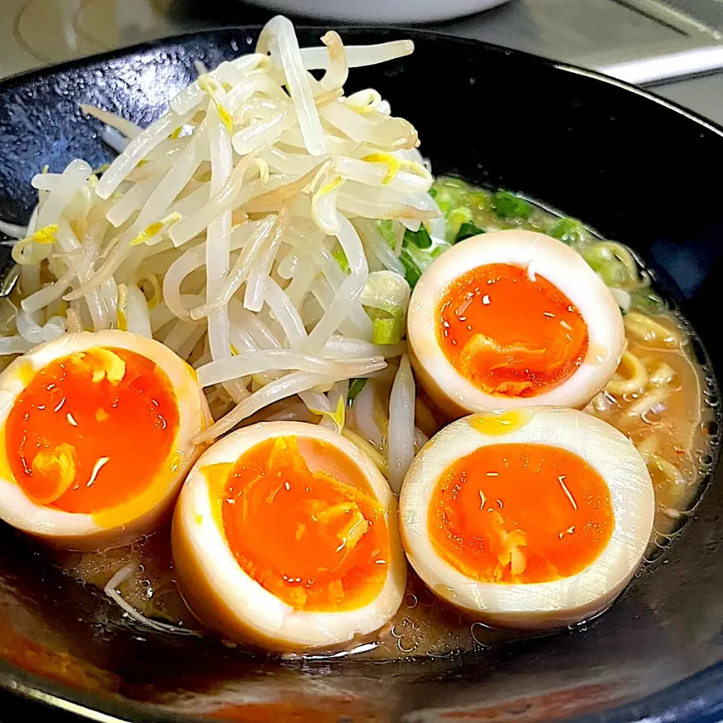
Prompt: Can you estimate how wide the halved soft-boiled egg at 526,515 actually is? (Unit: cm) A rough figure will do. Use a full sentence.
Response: The span of the halved soft-boiled egg at 526,515 from edge to edge is 4 cm.

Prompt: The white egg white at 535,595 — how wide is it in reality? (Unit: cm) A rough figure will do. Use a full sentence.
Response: The estimated width of the white egg white at 535,595 is 4 cm.

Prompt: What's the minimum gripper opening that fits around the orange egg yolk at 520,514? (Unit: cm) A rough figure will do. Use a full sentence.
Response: The orange egg yolk at 520,514 has a width of 4 cm.

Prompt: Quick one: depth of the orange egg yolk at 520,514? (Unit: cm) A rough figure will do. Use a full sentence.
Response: The distance between the lens and the orange egg yolk at 520,514 is 23 cm.

